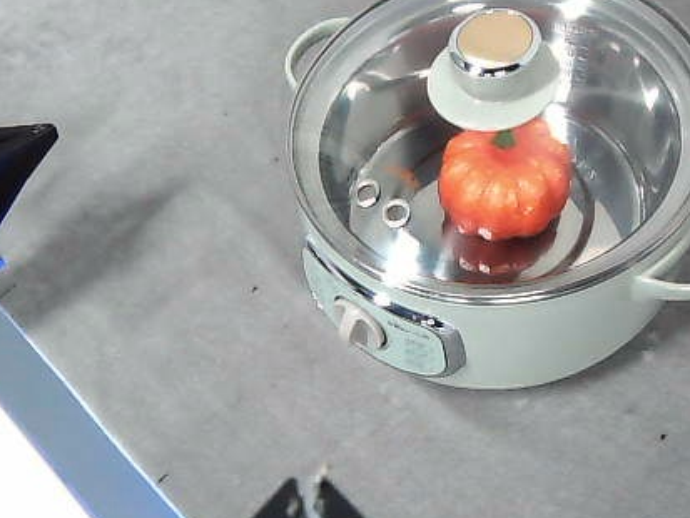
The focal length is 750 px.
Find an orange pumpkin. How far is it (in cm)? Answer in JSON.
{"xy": [503, 179], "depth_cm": 45.6}
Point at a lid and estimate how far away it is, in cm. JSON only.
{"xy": [470, 174], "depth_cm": 46.4}
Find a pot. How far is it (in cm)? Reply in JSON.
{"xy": [448, 304], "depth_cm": 39.5}
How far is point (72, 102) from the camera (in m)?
0.70
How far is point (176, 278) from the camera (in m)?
0.60
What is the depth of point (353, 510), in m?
0.12
